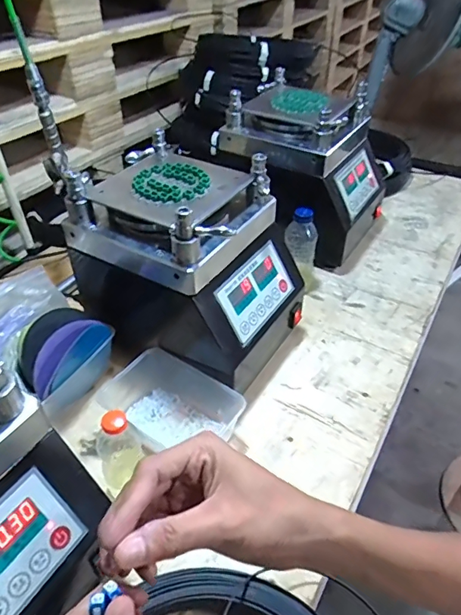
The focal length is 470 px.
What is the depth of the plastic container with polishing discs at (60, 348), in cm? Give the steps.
Endpoints: (27, 387), (101, 321)
True size: about 14.0 cm
Size in the image = sqrt((101 - 27)^2 + (387 - 321)^2) = 99 px
Distance = focal length * true size / size in the image = 470 * 14.0 / 99 = 66.5 cm
